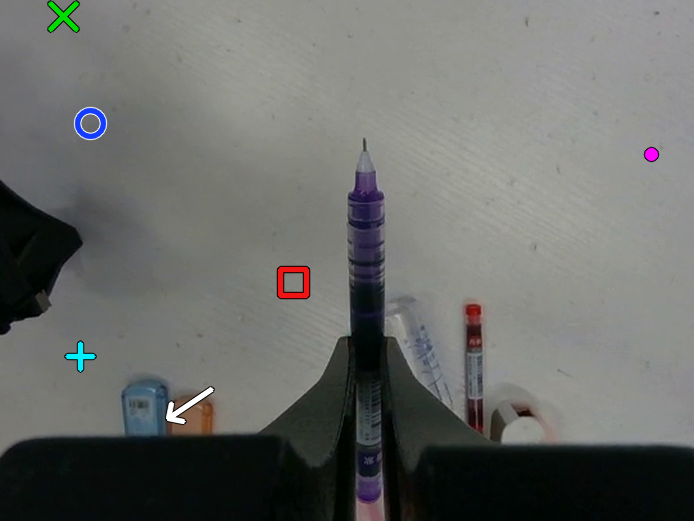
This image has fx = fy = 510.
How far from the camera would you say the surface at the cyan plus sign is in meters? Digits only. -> 0.327
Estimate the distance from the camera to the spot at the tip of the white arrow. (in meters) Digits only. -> 0.322
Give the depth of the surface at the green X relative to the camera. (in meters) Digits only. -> 0.301
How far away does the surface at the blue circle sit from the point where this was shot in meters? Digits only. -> 0.308
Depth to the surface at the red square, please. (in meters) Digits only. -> 0.312
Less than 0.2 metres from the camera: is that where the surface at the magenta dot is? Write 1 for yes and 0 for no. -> 0
